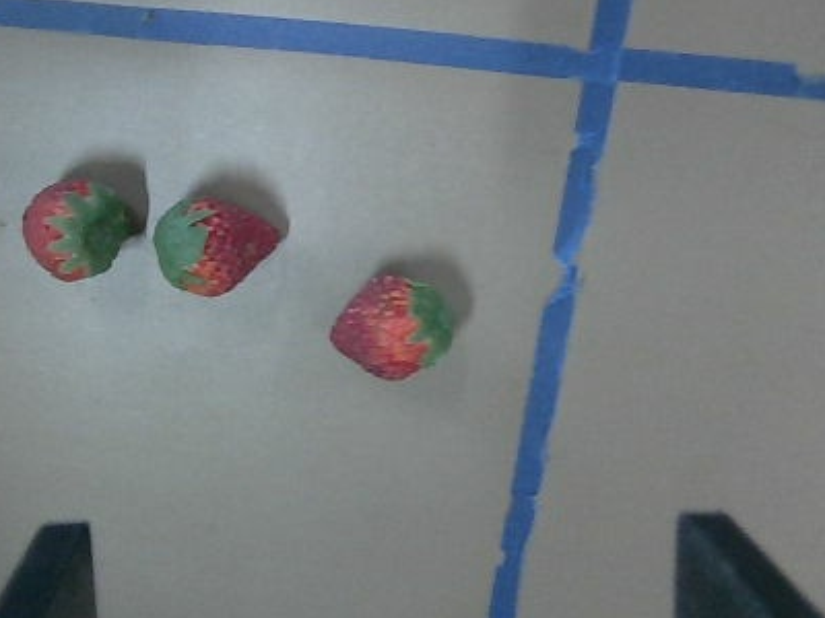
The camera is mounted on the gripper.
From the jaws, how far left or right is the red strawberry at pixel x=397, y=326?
Right by 0.013 metres.
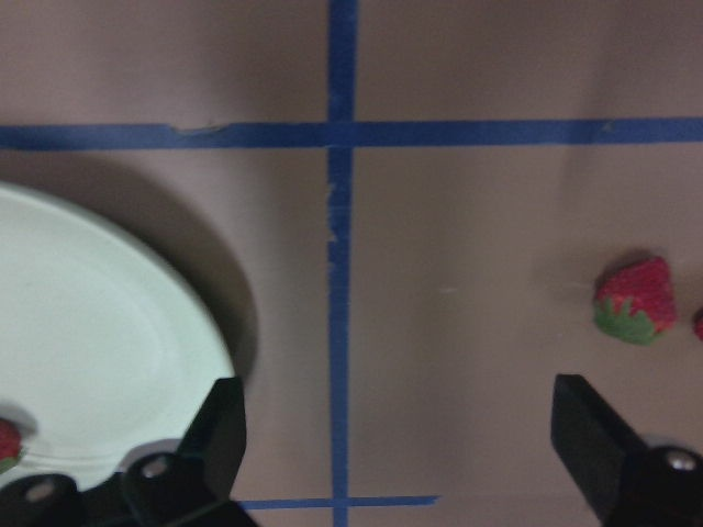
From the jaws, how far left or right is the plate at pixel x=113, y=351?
Left by 0.128 metres.
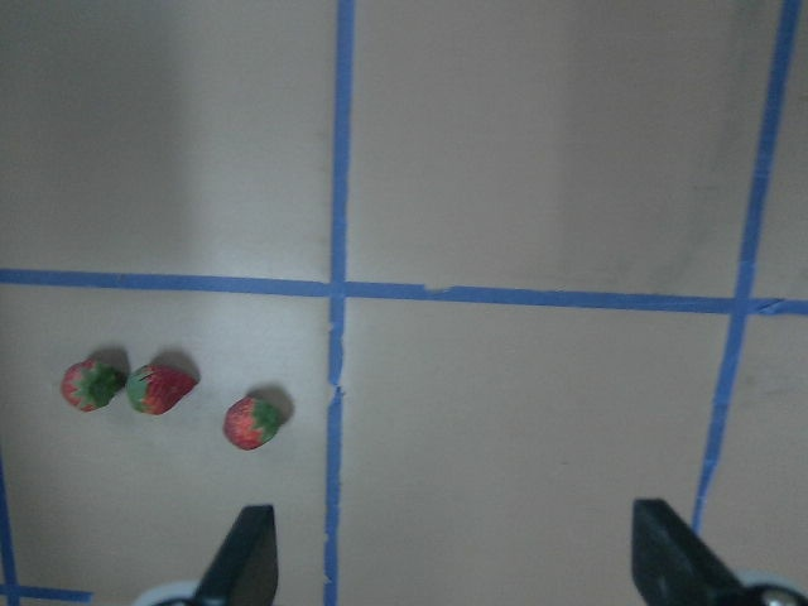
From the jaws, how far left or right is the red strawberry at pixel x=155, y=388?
Left by 0.164 metres.
